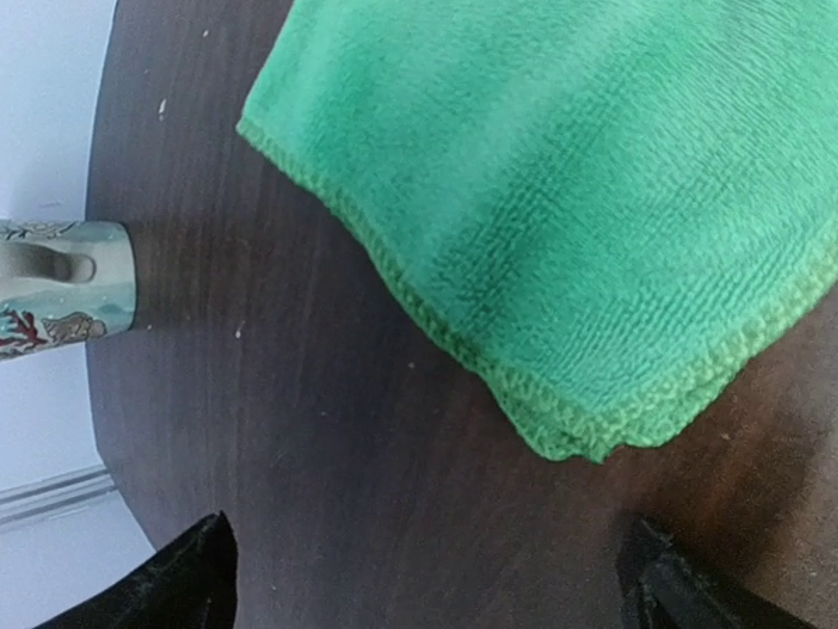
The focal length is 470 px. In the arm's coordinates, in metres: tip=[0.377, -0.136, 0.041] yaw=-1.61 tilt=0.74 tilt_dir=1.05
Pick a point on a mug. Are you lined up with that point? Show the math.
Mug: pixel (28, 312)
Where the gripper would land if lowered straight down: (498, 499)
Error right in the image ≈ -0.240 m
Error up in the image ≈ 0.038 m
Image right, in the arm's axes = (cos(yaw), sin(yaw)) = (cos(-1.61), sin(-1.61)) = (-0.039, -0.999)
Image up, in the arm's axes = (-sin(yaw), cos(yaw)) = (0.999, -0.039)
Move = error right × image right + error up × image up = -0.240 × (-0.039, -0.999) + 0.038 × (0.999, -0.039) = (0.047, 0.238) m
New position = tip + move = (0.377, -0.136) + (0.047, 0.238) = (0.424, 0.102) m
Distance to move = √(0.047² + 0.238²) = 0.243 m
Lined up (within 0.02 m)? 0.243 ≥ 0.02, so no
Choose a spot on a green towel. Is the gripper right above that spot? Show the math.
Green towel: pixel (590, 159)
Where the gripper would land if lowered straight down: (498, 499)
Error right in the image ≈ 0.024 m
Error up in the image ≈ 0.082 m
Image right, in the arm's axes = (cos(yaw), sin(yaw)) = (cos(-1.61), sin(-1.61)) = (-0.039, -0.999)
Image up, in the arm's axes = (-sin(yaw), cos(yaw)) = (0.999, -0.039)
Move = error right × image right + error up × image up = 0.024 × (-0.039, -0.999) + 0.082 × (0.999, -0.039) = (0.081, -0.027) m
New position = tip + move = (0.377, -0.136) + (0.081, -0.027) = (0.458, -0.163) m
Distance to move = √(0.081² + (-0.027)²) = 0.085 m
Lined up (within 0.02 m)? 0.085 ≥ 0.02, so no
